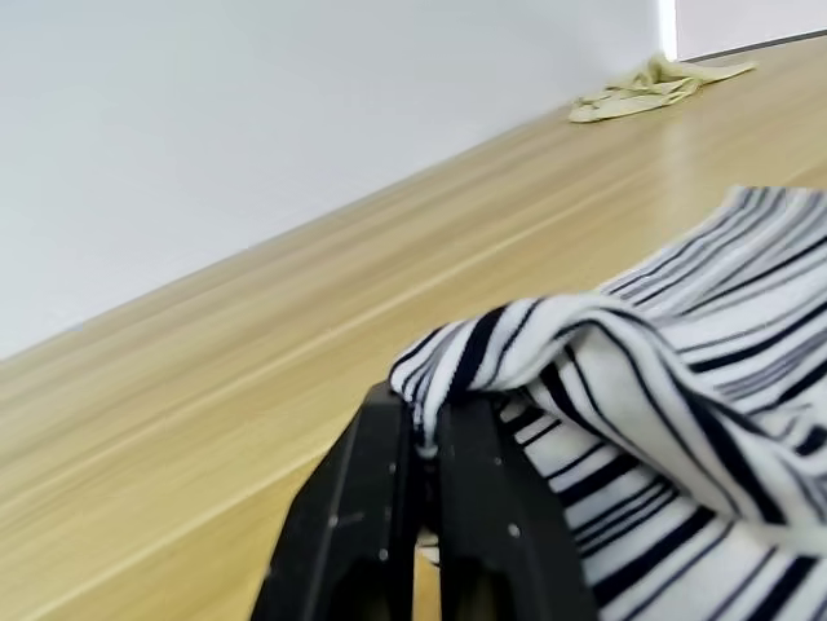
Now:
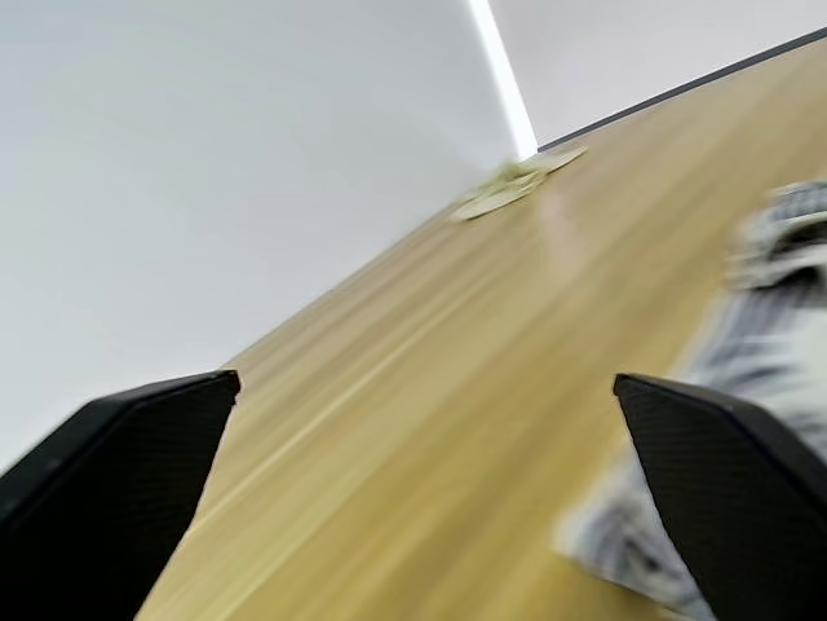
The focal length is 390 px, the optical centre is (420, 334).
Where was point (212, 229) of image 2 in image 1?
[291, 66]
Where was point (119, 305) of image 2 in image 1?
[181, 134]
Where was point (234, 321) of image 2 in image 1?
[297, 184]
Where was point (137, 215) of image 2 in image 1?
[213, 29]
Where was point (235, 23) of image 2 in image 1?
out of view
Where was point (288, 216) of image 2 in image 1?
[377, 71]
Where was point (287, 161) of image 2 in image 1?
out of view
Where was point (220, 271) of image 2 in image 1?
[291, 120]
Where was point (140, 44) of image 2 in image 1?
out of view
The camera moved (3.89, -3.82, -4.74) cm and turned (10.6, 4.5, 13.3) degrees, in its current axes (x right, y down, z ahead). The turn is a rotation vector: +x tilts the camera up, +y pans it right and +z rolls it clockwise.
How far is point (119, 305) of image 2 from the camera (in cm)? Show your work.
Match in image 1: (181, 134)
Lens distortion: small
Corrected for the turn = (181, 134) rotated by (-10.6, -4.5, -13.3) degrees = (122, 271)
Disparity in y = 271 - 305 = -34 px
Pixels from centre = 271 - 334 = -63 px
Depth = (focal length * move down - pixels from centre * move ahead) / disparity = (390 * (-3.82) - (-63) * (-4.74)) / (-34) = (-1489.8 - 298.62) / (-34) = -1788.42 / (-34) = 52.6 cm
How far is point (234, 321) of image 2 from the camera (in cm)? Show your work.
Match in image 1: (297, 184)
Lens distortion: small
Corrected for the turn = (297, 184) rotated by (-10.6, -4.5, -13.3) degrees = (246, 293)
Disparity in y = 293 - 321 = -28 px
Pixels from centre = 293 - 334 = -41 px
Depth = (focal length * move down - pixels from centre * move ahead) / disparity = (390 * (-3.82) - (-41) * (-4.74)) / (-28) = (-1489.8 - 194.34) / (-28) = -1684.14 / (-28) = 60.1 cm
